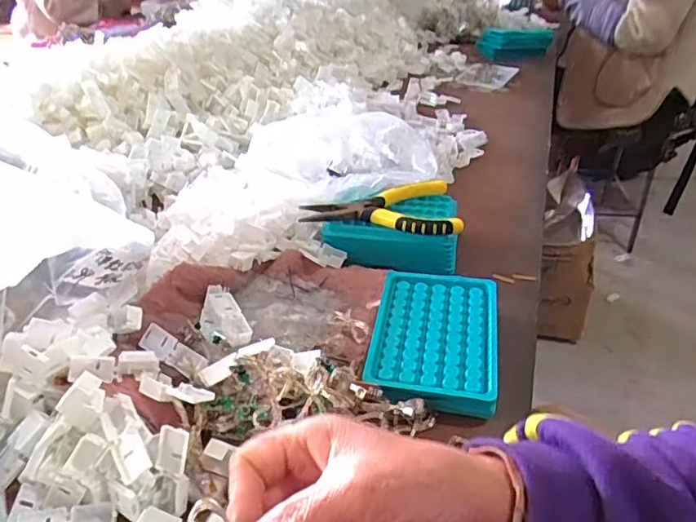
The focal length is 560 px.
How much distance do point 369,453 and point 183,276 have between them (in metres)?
0.285

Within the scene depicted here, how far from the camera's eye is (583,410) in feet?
4.280

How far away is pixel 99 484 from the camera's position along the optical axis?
0.343 m

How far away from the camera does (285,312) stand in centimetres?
47.6

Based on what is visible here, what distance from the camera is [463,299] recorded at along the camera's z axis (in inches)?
18.77

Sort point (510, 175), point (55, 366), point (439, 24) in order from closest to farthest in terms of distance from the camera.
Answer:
point (55, 366), point (510, 175), point (439, 24)

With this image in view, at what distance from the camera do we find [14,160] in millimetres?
489

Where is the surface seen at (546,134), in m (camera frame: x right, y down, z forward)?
(0.300, -0.192, 0.842)

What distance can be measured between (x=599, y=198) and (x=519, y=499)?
2.219 m

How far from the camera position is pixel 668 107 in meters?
1.723

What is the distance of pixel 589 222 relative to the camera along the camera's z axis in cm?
165.6

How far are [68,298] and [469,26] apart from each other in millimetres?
1111

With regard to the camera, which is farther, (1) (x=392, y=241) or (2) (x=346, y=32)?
(2) (x=346, y=32)

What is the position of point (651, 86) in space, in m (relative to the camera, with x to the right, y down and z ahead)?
(0.881, -0.505, 1.618)

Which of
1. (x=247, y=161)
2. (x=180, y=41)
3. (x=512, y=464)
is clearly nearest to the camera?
(x=512, y=464)

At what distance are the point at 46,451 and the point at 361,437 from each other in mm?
225

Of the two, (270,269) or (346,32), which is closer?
(270,269)

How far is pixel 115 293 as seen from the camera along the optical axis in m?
0.436

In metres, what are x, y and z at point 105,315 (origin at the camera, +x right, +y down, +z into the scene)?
(-0.182, 0.041, 0.420)

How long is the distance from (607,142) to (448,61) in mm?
912

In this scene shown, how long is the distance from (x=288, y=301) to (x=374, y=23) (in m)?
0.809

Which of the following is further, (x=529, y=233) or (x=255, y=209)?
(x=529, y=233)

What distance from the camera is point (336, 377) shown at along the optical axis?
381 mm
